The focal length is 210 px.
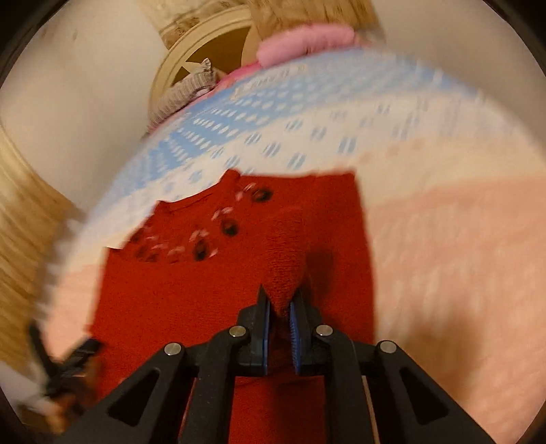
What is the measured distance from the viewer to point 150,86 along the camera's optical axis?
119.9 centimetres

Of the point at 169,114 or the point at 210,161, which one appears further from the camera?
the point at 169,114

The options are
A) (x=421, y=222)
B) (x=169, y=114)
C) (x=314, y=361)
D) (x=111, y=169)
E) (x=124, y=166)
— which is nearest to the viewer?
(x=314, y=361)

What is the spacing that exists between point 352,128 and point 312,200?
0.142 metres

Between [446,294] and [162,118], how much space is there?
166.7cm

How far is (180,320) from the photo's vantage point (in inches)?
6.96

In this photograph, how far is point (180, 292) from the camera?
0.653ft

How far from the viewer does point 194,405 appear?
39 mm

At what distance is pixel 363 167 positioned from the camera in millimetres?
200

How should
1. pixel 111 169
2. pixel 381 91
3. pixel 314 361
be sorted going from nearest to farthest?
pixel 314 361 < pixel 381 91 < pixel 111 169

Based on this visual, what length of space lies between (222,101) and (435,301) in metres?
0.824

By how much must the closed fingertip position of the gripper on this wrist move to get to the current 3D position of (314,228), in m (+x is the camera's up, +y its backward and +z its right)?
(0.042, -0.043, 0.031)

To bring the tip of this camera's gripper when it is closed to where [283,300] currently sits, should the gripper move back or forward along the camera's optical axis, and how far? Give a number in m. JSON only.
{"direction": "back", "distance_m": 0.033}

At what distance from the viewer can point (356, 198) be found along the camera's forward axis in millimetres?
177

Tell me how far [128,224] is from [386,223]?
1.546 ft

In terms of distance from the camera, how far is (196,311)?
0.578 ft

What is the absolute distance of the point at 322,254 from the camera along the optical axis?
0.517ft

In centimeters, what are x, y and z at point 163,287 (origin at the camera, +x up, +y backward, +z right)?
(-5.9, -21.5, -12.9)

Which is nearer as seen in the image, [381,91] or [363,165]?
[363,165]

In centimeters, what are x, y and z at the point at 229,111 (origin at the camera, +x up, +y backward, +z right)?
(36.0, -52.3, -13.4)

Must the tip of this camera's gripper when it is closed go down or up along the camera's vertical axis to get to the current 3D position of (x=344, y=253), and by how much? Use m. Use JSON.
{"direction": "up", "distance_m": 0.023}

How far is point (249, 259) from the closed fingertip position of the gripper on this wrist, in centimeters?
6.5

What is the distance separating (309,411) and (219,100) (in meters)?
0.914

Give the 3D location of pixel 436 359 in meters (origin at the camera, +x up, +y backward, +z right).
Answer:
(-0.078, -0.086, 0.102)

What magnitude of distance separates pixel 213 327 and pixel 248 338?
0.102 meters

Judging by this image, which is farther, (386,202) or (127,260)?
(127,260)

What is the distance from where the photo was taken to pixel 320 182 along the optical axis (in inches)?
8.02
